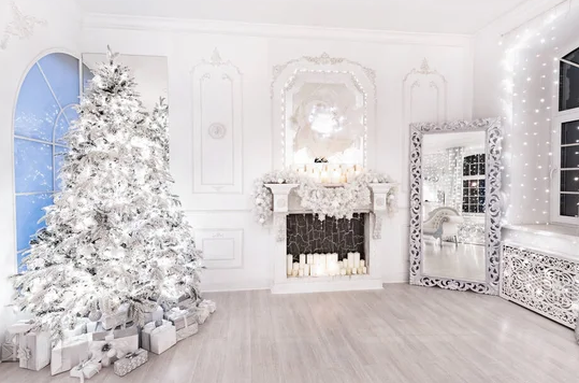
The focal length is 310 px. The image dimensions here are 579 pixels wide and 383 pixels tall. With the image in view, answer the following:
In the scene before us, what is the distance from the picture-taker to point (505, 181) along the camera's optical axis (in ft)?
13.3

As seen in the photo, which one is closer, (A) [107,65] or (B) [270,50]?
(A) [107,65]

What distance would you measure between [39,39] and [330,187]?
139 inches

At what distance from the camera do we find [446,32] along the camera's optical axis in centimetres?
452

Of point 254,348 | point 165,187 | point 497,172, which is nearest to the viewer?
point 254,348

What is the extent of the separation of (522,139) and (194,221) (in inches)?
168

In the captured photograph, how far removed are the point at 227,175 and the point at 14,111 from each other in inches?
88.0

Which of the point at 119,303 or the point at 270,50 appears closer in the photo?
the point at 119,303

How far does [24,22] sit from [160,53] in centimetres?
148

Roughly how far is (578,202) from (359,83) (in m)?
2.94

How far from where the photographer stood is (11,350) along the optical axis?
2530 mm

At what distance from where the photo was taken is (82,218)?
104 inches

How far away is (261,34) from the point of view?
420 centimetres

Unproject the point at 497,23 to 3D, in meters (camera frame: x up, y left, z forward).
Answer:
(2.20, -2.72, 4.14)

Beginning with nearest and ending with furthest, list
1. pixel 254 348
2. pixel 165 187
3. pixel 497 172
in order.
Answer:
pixel 254 348, pixel 165 187, pixel 497 172

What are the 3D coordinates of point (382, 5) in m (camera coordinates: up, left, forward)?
(2.22, -1.11, 3.76)

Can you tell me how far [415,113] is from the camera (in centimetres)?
459

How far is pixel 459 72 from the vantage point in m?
4.67

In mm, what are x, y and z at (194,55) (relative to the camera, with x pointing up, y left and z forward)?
(1800, 1254, 4110)

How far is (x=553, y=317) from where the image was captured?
3.30m

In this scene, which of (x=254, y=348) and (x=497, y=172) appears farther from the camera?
(x=497, y=172)

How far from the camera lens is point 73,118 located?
142 inches

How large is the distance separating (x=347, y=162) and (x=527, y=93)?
234 cm
